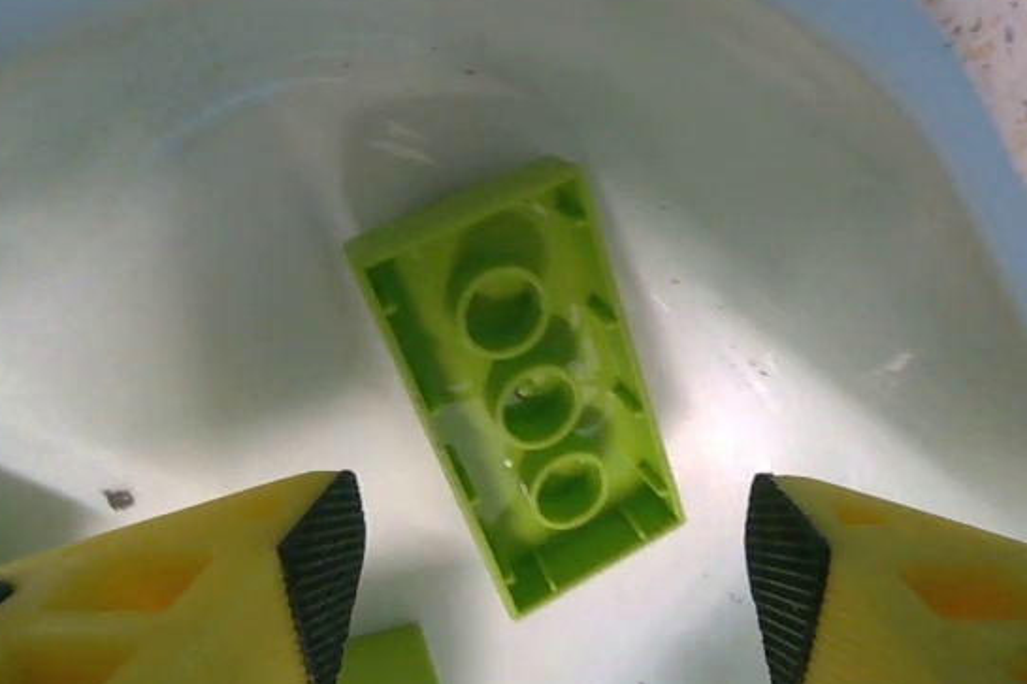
> Report the depth value at the lime green brick at column 489, row 289. Use cm.
About 10.1 cm
> For a 7 cm opening, is the lime green brick at column 489, row 289 narrow enough? Write 1 for yes and 0 for no.
1
